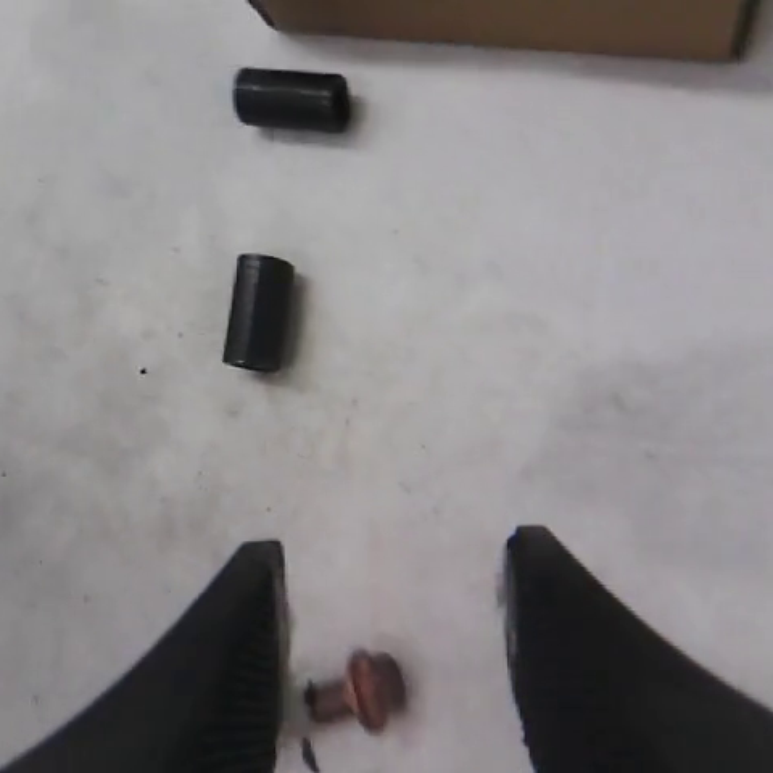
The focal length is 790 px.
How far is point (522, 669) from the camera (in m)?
0.107
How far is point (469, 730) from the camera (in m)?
0.198
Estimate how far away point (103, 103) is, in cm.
24.9
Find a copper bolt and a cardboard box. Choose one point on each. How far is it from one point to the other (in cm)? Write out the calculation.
Copper bolt: pixel (371, 691), depth ~ 19.1 cm
Cardboard box: pixel (640, 28), depth ~ 20.1 cm
Offset in the image plane ~ 17.6 cm
Depth offset = 20.1 - 19.1 = 1.0 cm
Total distance = sqrt(offset in the image plane**2 + depth offset**2) = sqrt(17.6**2 + 1.0**2) = 17.6 cm
